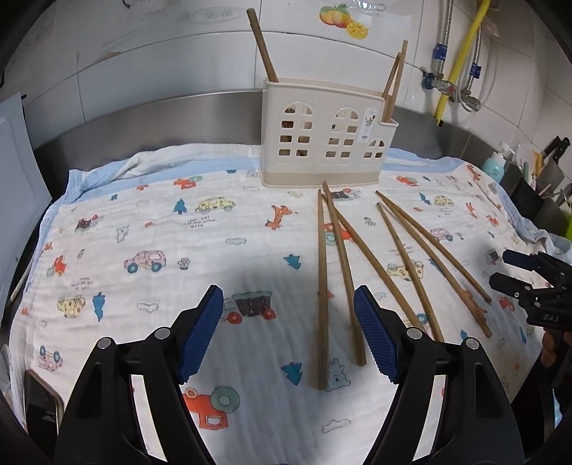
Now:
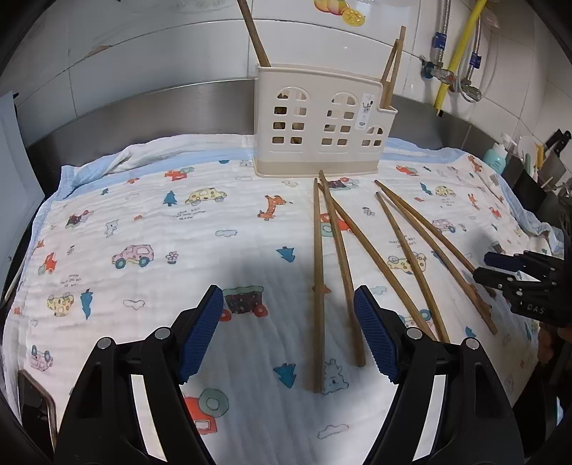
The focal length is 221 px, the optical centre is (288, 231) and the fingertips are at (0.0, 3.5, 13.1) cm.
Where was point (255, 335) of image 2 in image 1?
[264, 336]
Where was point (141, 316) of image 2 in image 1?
[154, 319]
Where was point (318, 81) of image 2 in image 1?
[323, 96]
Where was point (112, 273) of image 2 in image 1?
[124, 277]
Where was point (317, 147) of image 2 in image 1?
[321, 160]
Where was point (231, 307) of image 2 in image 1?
[242, 310]
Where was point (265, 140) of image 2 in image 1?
[272, 152]
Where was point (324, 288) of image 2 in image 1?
[327, 293]
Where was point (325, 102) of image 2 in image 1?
[330, 117]
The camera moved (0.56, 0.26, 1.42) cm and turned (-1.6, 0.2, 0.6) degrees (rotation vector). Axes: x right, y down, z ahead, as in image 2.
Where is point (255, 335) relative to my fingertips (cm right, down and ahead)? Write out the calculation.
In image 1: (264, 336)
Lens distortion: small
With the camera's turn undone = (264, 336) rotated by (1.6, -0.2, -0.6) degrees = (265, 329)
Disparity in x = 265 - 255 = 10 px
Pixels from centre = 265 - 288 = -23 px
Depth = (focal length * move right - pixels from centre * move ahead) / disparity = (221 * 0.56 - (-23) * 1.42) / 10 = (123.76 - (-32.66)) / 10 = 156.42 / 10 = 15.6 cm
Right of the camera ≈ -2.6 cm
Down from the camera ≈ 8.0 cm
From the fingertips = (right, down, depth) - fingertips = (-2.6, 8.0, 15.6) - (0.0, 3.5, 13.1) = (-2.6, 4.5, 2.5) cm
Between the fingers? no
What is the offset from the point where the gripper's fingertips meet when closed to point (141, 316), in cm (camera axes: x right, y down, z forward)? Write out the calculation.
In image 1: (154, 319)
Lens distortion: too large to triangulate
Estimated depth ≈ 14.1 cm
Right of the camera ≈ -12.0 cm
Down from the camera ≈ 6.9 cm
From the fingertips = (right, down, depth) - fingertips = (-12.0, 6.9, 14.1) - (0.0, 3.5, 13.1) = (-12.0, 3.4, 1.0) cm
Between the fingers? no
